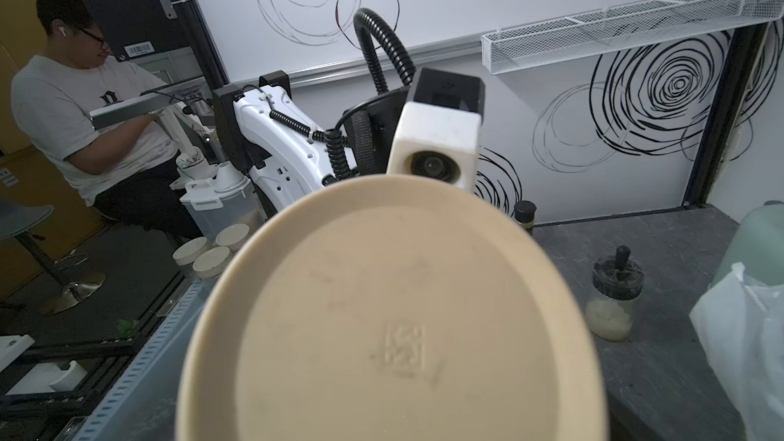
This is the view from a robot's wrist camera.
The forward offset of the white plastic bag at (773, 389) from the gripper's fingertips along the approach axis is 4.1 cm.
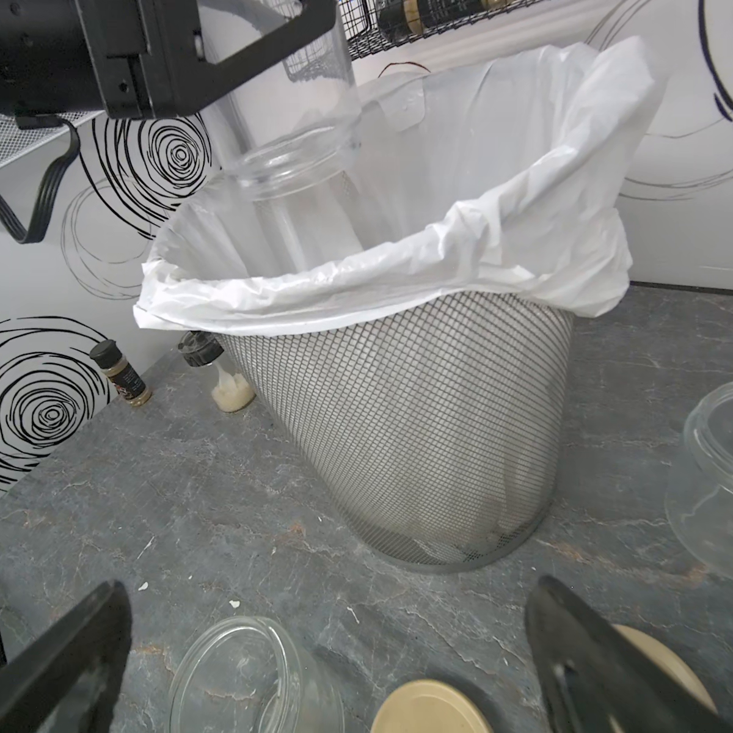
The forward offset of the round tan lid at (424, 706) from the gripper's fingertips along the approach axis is 8.4 cm.
